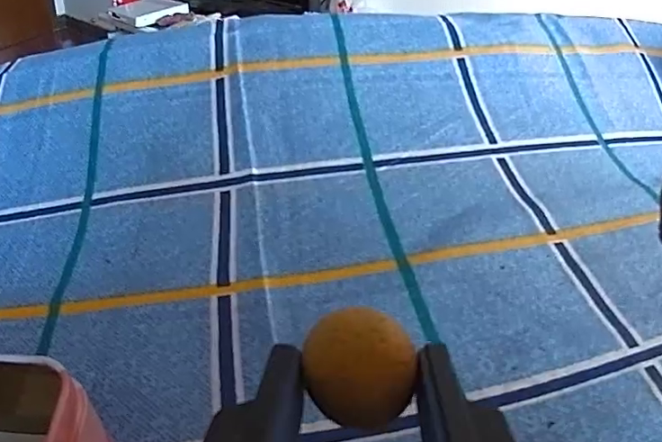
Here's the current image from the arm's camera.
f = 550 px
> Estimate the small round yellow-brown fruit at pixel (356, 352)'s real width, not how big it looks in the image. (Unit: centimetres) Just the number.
2.3
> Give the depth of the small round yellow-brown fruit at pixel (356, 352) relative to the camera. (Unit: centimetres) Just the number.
11.0
